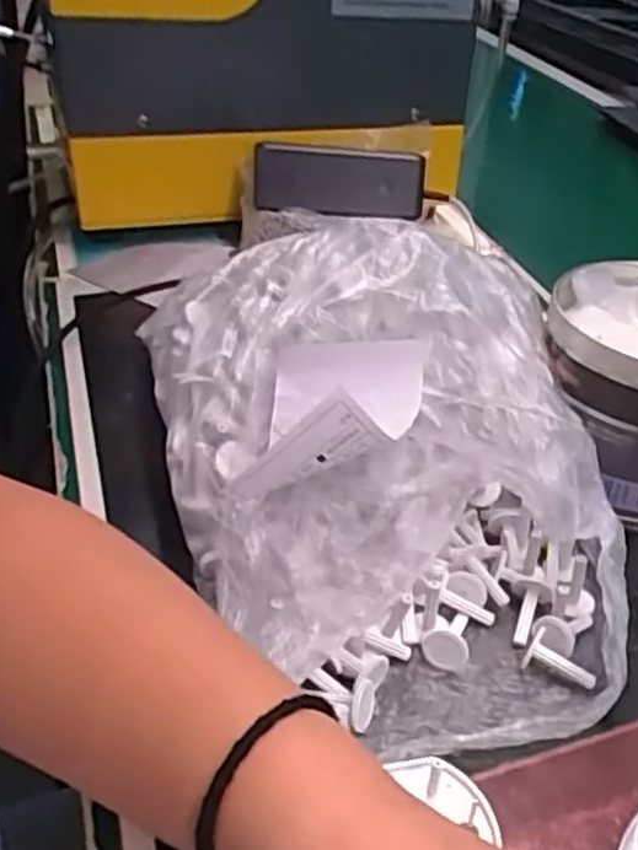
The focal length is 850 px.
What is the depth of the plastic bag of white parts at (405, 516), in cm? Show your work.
Opposite edges: (332, 220), (477, 751)
Physical size ~ 27.7 cm
Apparent size = sqrt((477 - 332)**2 + (751 - 220)**2) = 550 px
Distance from the camera = focal length * physical size / apparent size = 850 * 27.7 / 550 = 42.8 cm
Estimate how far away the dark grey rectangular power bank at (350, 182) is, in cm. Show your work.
Opposite edges: (252, 175), (424, 188)
Physical size ~ 13.1 cm
Apparent size = sqrt((424 - 252)**2 + (188 - 175)**2) = 172 px
Distance from the camera = focal length * physical size / apparent size = 850 * 13.1 / 172 = 64.7 cm
